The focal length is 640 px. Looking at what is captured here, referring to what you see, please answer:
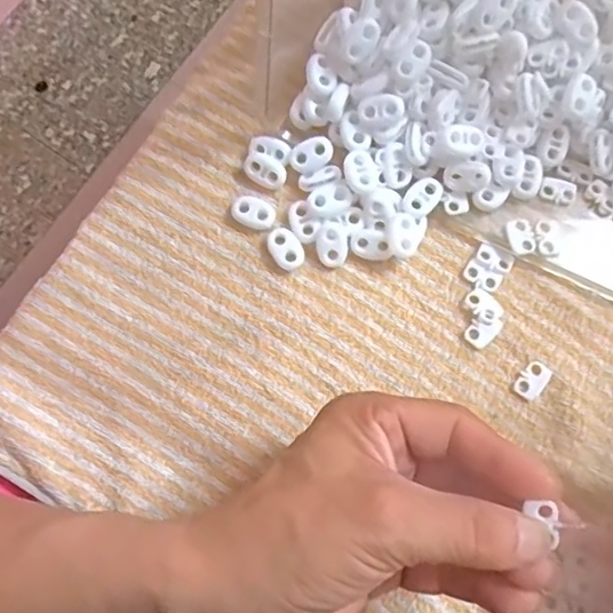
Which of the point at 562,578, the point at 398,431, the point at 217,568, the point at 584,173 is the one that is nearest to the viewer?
the point at 217,568

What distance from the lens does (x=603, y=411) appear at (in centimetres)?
31.1

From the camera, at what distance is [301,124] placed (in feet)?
1.081

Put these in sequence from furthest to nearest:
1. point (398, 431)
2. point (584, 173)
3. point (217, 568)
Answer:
point (584, 173), point (398, 431), point (217, 568)

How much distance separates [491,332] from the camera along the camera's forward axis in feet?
1.033

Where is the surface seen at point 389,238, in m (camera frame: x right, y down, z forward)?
(0.041, -0.034, 0.315)

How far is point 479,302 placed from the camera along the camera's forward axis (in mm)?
317

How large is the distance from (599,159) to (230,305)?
0.198m

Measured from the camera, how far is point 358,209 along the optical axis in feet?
1.061

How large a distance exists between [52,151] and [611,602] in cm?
85.5

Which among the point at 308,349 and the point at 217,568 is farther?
the point at 308,349

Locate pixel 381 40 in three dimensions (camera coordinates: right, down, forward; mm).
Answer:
(36, -129, 308)

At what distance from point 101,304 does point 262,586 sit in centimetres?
17.1

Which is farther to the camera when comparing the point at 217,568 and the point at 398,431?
the point at 398,431

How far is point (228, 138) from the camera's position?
34.1cm

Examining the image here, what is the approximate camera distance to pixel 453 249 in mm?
327

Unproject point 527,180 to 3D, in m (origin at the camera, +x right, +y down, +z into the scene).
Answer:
(0.111, -0.063, 0.319)

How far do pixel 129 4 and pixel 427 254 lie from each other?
81.8 centimetres

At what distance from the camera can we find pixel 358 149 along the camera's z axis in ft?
1.039

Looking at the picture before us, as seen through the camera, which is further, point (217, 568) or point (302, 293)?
point (302, 293)

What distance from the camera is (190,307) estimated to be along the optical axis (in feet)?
1.055

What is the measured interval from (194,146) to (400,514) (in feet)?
0.719

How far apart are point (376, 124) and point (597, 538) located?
0.222 meters
